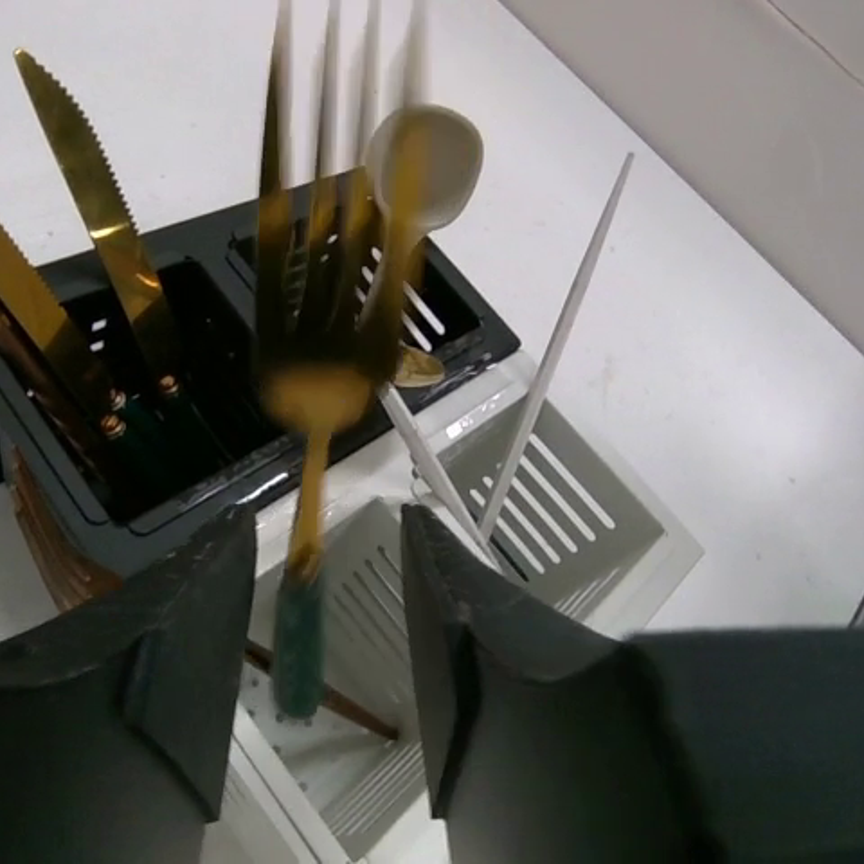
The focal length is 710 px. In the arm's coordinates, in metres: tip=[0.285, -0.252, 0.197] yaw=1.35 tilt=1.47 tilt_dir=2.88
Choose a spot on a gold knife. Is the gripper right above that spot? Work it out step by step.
Gold knife: pixel (76, 144)
Where the gripper would land: (186, 708)
Offset right in the image ≈ -0.072 m
Offset up in the image ≈ 0.115 m
Image right, in the arm's axes = (cos(yaw), sin(yaw)) = (cos(1.35), sin(1.35)) = (0.219, 0.976)
Image up, in the arm's axes = (-sin(yaw), cos(yaw)) = (-0.976, 0.219)
Move = offset right × image right + offset up × image up = -0.072 × (0.219, 0.976) + 0.115 × (-0.976, 0.219) = (-0.128, -0.045) m
Goal = tip + move = (0.285, -0.252) + (-0.128, -0.045) = (0.157, -0.297) m
Distance to move = √((-0.128)² + (-0.045)²) = 0.136 m
Lined up (within 0.02 m)? 0.136 ≥ 0.02, so no
